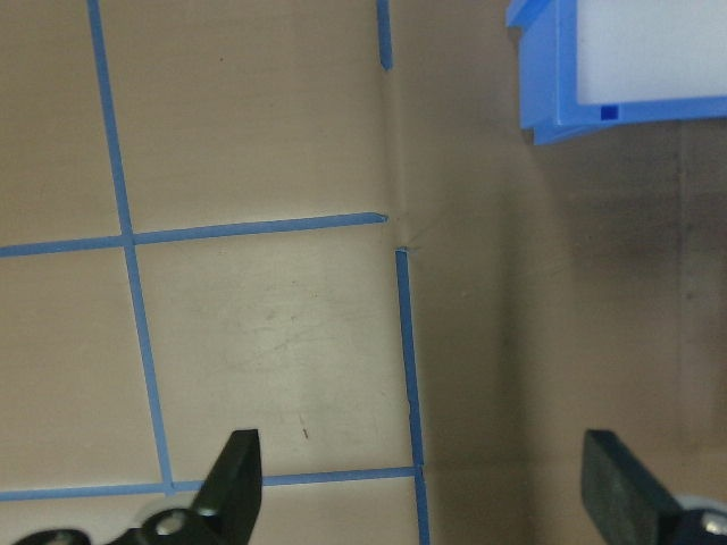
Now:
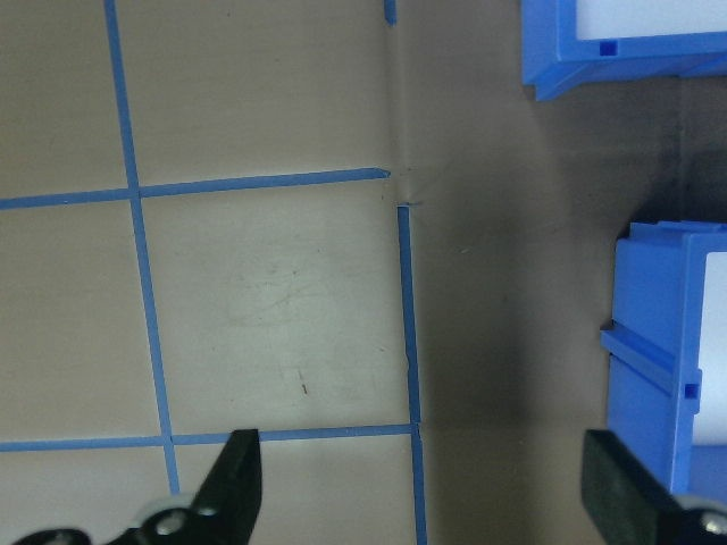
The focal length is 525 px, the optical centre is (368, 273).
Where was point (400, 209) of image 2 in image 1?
[398, 253]
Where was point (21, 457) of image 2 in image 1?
[19, 504]
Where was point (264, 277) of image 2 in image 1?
[262, 323]
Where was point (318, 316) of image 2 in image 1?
[318, 361]
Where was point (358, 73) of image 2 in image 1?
[354, 117]
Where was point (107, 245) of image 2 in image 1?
[102, 293]
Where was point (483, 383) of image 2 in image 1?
[485, 425]
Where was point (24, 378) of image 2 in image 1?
[20, 426]
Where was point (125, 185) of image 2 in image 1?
[118, 232]
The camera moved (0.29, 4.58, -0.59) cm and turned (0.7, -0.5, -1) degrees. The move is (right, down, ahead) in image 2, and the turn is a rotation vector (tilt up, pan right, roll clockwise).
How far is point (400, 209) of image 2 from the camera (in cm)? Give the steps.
Match in image 1: (398, 253)
Lens distortion: small
Without the rotation = (398, 253) rotated by (-0.7, 0.5, 1) degrees = (403, 260)
Parallax in y = 260 − 209 = 51 px
Pixels from centre = 260 − 273 = -13 px
Depth = (focal length × move down − pixels from centre × move ahead) ÷ parallax = (525 × 4.58 − (-13) × (-0.59)) ÷ 51 = (2404.5 − 7.67) ÷ 51 = 2396.83 ÷ 51 = 47.0 cm
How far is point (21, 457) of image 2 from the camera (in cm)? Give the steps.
Match in image 1: (19, 504)
Lens distortion: small
Without the rotation = (19, 504) rotated by (-0.7, 0.5, 1) degrees = (20, 504)
Parallax in y = 504 − 457 = 47 px
Pixels from centre = 504 − 273 = 231 px
Depth = (focal length × move down − pixels from centre × move ahead) ÷ parallax = (525 × 4.58 − 231 × (-0.59)) ÷ 47 = (2404.5 − (-136.29)) ÷ 47 = 2540.79 ÷ 47 = 54.1 cm
